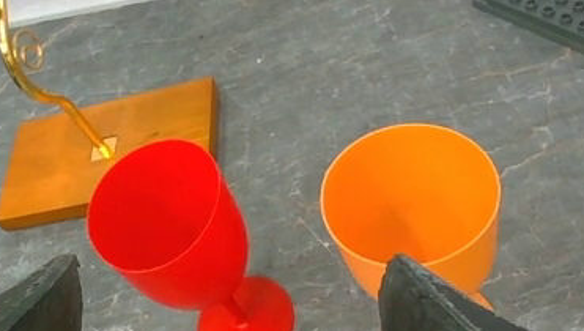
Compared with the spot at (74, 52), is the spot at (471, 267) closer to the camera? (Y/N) Y.
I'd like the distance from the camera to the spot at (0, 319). 0.099 meters or so.
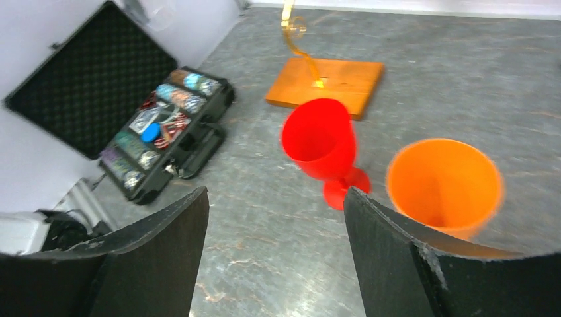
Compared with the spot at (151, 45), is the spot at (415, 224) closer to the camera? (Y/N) Y.
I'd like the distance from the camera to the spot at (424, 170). 0.282 meters or so.
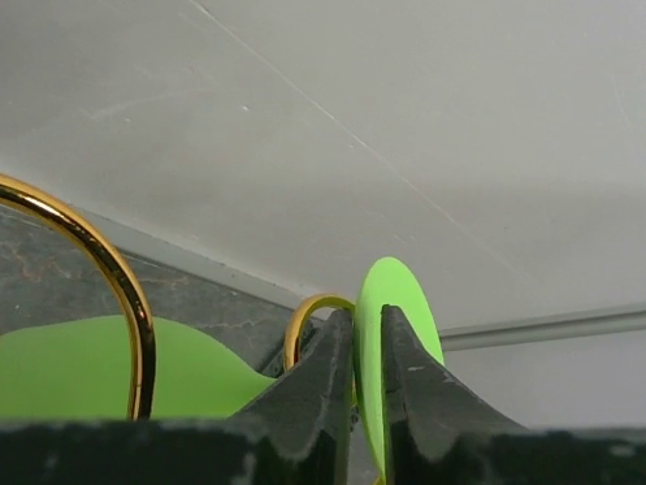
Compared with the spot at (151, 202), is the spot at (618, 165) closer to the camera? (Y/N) Y.
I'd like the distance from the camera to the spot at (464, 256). 0.557 meters or so.
